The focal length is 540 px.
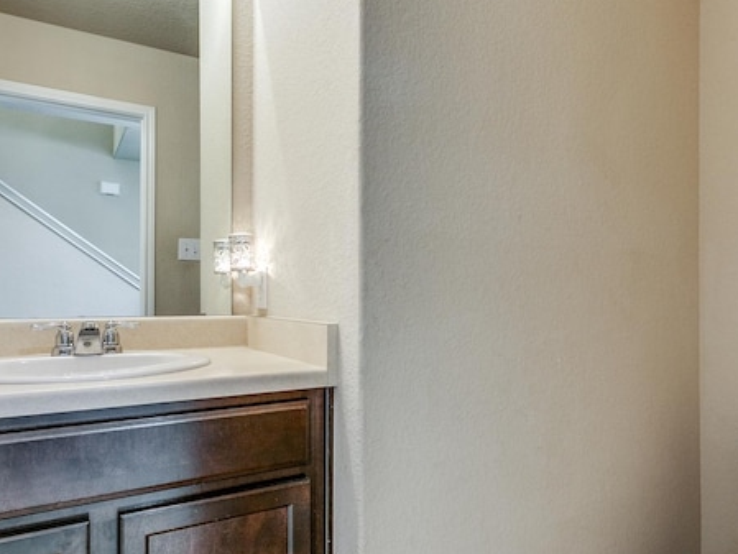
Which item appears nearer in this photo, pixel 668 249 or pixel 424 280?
pixel 424 280

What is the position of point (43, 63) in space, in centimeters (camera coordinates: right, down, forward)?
(-87, -57, 140)

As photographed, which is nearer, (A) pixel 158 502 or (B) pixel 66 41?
(A) pixel 158 502

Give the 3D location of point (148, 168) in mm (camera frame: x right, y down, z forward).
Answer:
(-642, -315, 1530)

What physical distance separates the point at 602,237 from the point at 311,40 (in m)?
0.92

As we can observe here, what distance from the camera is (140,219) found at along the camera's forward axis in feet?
4.97

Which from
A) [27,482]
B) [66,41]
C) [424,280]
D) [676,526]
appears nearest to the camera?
[27,482]

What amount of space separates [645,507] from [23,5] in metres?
2.21

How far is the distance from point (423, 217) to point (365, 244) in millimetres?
158

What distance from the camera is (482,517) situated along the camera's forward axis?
125 cm

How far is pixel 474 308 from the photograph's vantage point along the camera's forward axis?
1.25 m

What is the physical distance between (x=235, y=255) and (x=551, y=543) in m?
1.13

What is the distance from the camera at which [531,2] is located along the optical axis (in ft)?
4.49

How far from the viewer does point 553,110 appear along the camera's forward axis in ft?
4.61

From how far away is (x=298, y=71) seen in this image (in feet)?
4.39

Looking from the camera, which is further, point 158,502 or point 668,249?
point 668,249

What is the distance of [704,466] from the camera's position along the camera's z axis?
5.80 feet

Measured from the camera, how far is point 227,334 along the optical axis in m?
1.55

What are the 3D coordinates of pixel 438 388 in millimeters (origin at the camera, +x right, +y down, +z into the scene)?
(150, 247, 1190)

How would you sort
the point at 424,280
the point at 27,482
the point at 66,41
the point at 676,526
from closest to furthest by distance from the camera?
the point at 27,482 < the point at 424,280 < the point at 66,41 < the point at 676,526

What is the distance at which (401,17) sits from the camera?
1.15 m

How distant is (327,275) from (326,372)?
0.70 feet

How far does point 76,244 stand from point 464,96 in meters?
1.06
